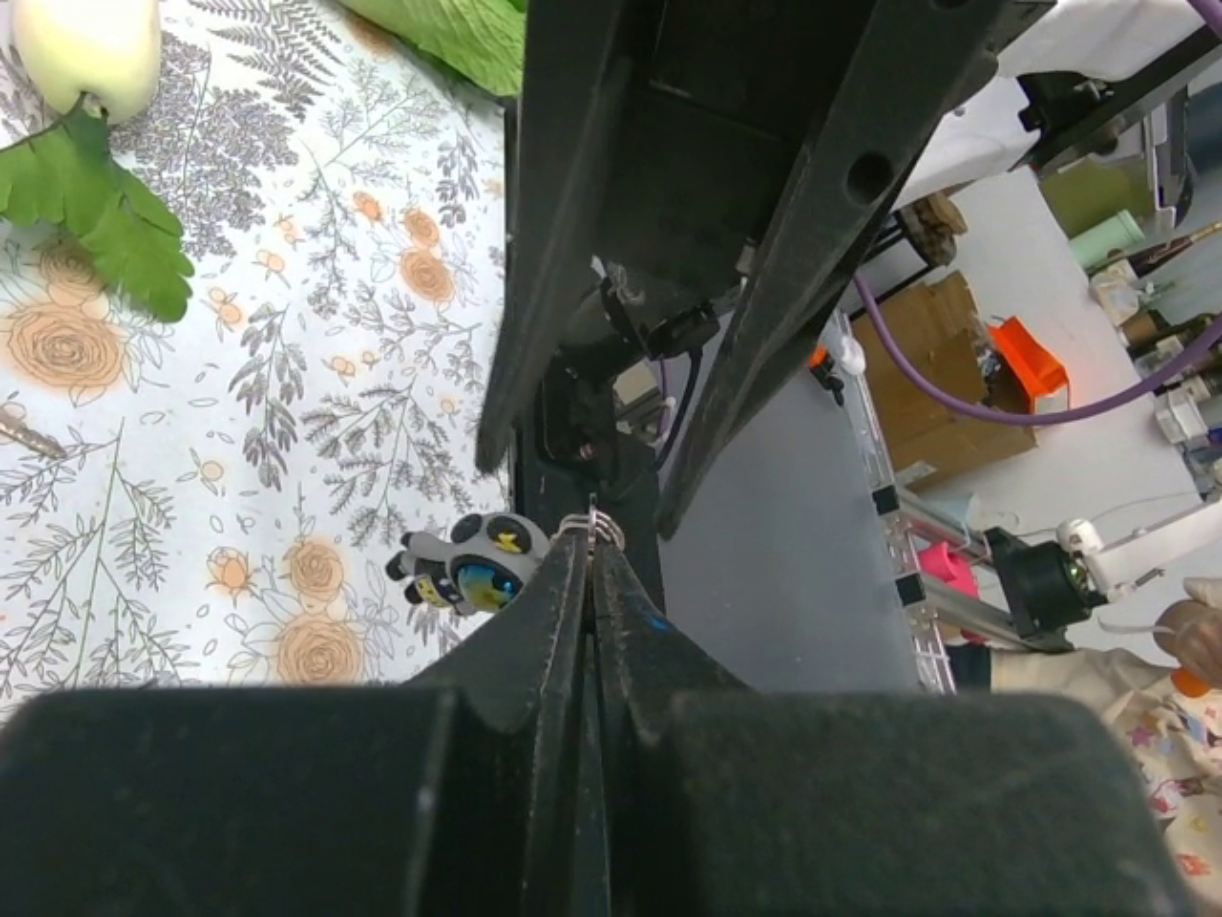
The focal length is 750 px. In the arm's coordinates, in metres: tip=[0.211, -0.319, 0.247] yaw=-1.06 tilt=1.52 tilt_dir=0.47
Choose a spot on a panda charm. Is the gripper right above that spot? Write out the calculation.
Panda charm: at (478, 572)
Where the gripper would land: (203, 769)
Error right in the image ≈ -0.001 m
Error up in the image ≈ 0.012 m
Image right, in the arm's axes = (cos(yaw), sin(yaw)) = (cos(-1.06), sin(-1.06)) = (0.489, -0.872)
Image up, in the arm's axes = (-sin(yaw), cos(yaw)) = (0.872, 0.489)
Move = error right · image right + error up · image up = -0.001 · (0.489, -0.872) + 0.012 · (0.872, 0.489) = (0.010, 0.007) m
Target = tip + move = (0.211, -0.319) + (0.010, 0.007) = (0.221, -0.312) m
Distance to move = √(0.010² + 0.007²) = 0.012 m
Lined up (within 0.02 m)? 0.012 < 0.02, so yes
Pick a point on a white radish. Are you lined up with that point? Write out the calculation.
White radish: at (79, 46)
Where the gripper would land: (203, 769)
Error right in the image ≈ -0.156 m
Error up in the image ≈ 0.271 m
Image right, in the arm's axes = (cos(yaw), sin(yaw)) = (cos(-1.06), sin(-1.06)) = (0.489, -0.872)
Image up, in the arm's axes = (-sin(yaw), cos(yaw)) = (0.872, 0.489)
Move = error right · image right + error up · image up = -0.156 · (0.489, -0.872) + 0.271 · (0.872, 0.489) = (0.160, 0.269) m
Target = tip + move = (0.211, -0.319) + (0.160, 0.269) = (0.371, -0.050) m
Distance to move = √(0.160² + 0.269²) = 0.313 m
Lined up (within 0.02 m)? 0.313 ≥ 0.02, so no
